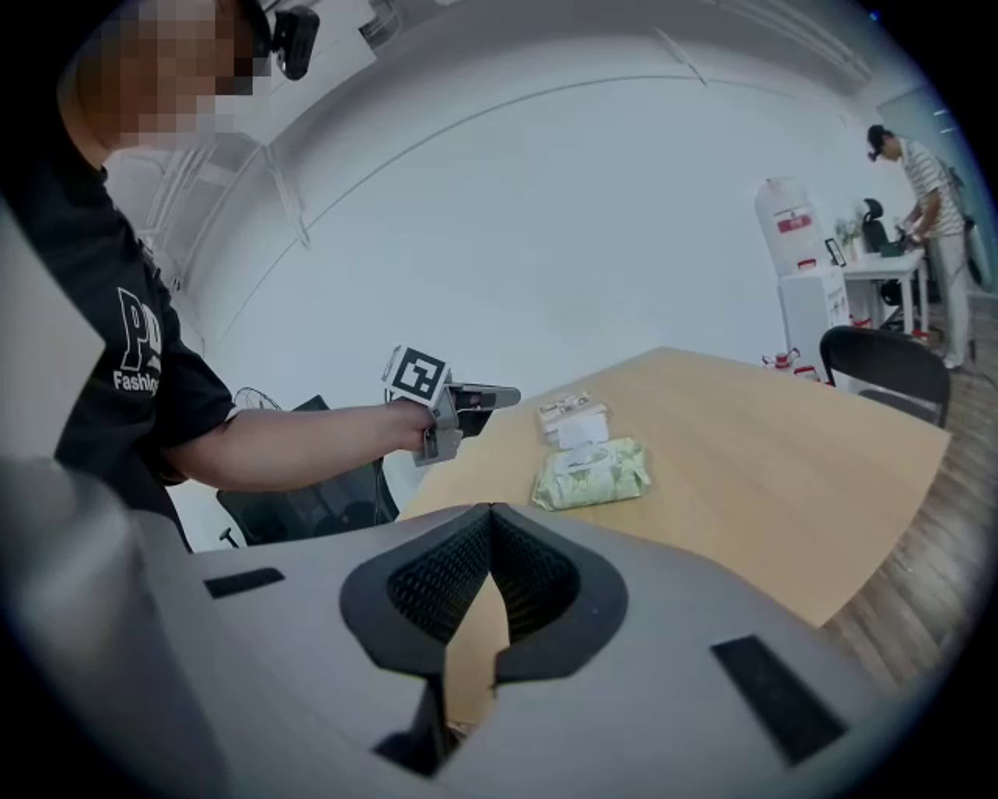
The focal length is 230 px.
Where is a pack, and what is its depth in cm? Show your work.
Pixel: (593, 475)
Endpoints: (583, 445), (593, 504)
Size in the image = √((593 − 583)² + (504 − 445)²) = 60 px
Actual size ≈ 9.6 cm
Depth = focal length × actual size / size in the image = 230 × 9.6 / 60 = 36.8 cm
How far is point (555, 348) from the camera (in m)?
1.01
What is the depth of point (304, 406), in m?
0.79
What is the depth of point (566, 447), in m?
0.43
